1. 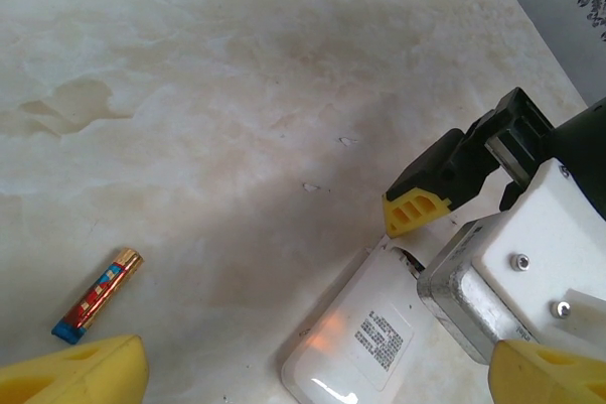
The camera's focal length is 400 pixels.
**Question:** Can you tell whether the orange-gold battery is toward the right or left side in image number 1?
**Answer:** left

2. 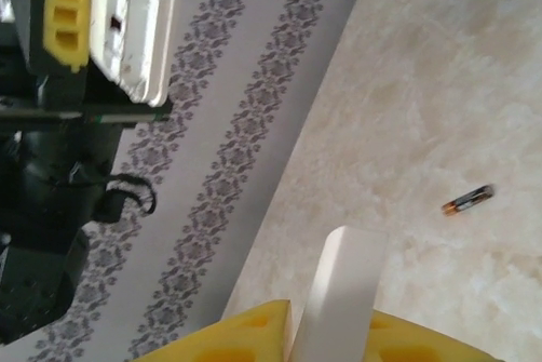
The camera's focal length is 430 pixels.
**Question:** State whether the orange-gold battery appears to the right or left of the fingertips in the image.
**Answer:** right

